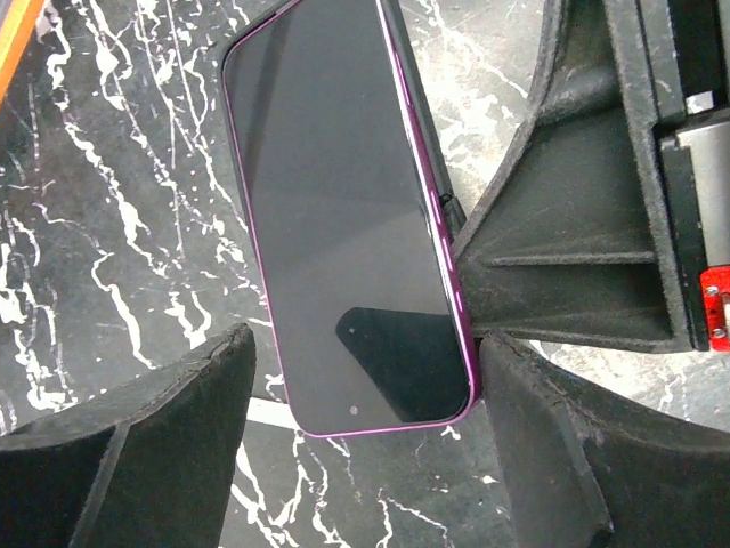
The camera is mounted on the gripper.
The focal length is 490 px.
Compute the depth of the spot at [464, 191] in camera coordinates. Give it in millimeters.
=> 271
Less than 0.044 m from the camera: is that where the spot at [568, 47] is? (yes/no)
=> No.
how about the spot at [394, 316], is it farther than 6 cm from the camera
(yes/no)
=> Yes.
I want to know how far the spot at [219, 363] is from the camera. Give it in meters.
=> 0.116
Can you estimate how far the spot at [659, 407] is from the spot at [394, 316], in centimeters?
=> 17.8
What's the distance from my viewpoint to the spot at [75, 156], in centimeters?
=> 34.2
